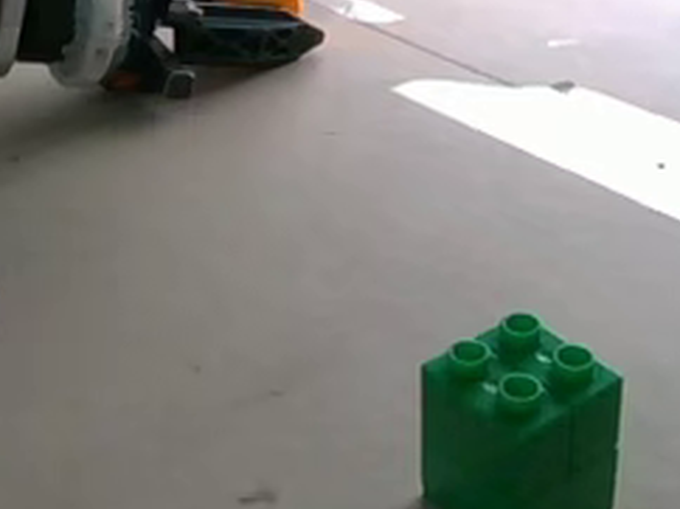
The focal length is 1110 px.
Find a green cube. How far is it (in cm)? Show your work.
Position in the image: (521, 445)
Endpoints: (422, 438), (619, 438)
Size in pixels = 619 − 422 = 197 px
Physical size ≈ 4.4 cm
Distance = focal length × physical size / size in pixels = 1110 × 4.4 / 197 = 24.8 cm
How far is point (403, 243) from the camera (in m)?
0.370
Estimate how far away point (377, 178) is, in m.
0.413
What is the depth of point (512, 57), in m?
0.509
